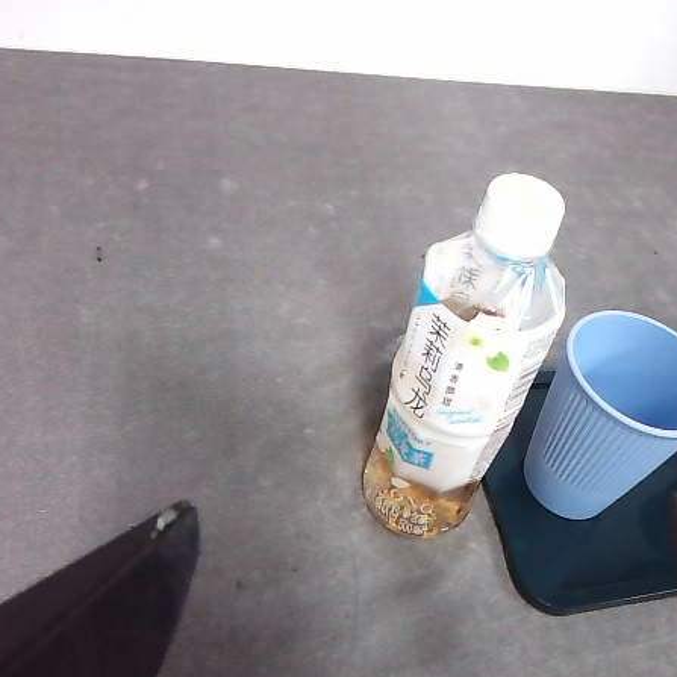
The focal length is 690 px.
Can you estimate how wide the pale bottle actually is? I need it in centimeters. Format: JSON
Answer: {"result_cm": 5.9}
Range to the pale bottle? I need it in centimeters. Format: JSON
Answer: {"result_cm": 27.8}
